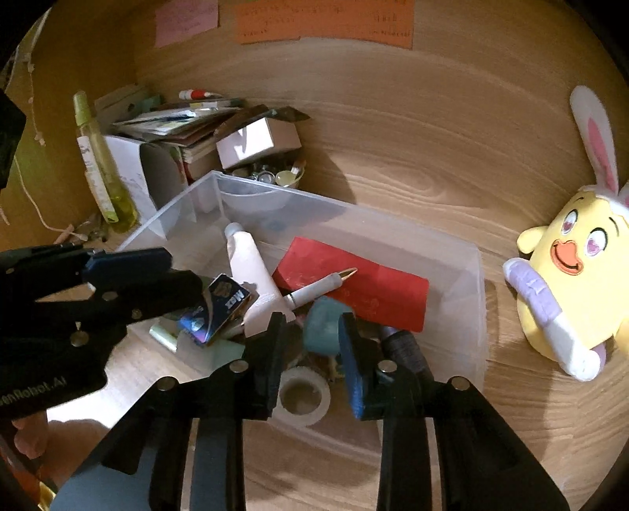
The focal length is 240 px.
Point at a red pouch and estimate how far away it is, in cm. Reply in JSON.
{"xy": [383, 295], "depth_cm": 18.3}
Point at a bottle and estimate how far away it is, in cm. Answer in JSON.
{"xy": [116, 206], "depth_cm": 25.5}
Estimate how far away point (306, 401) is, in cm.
13.3
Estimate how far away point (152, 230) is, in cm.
17.2
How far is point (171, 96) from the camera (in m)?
0.287
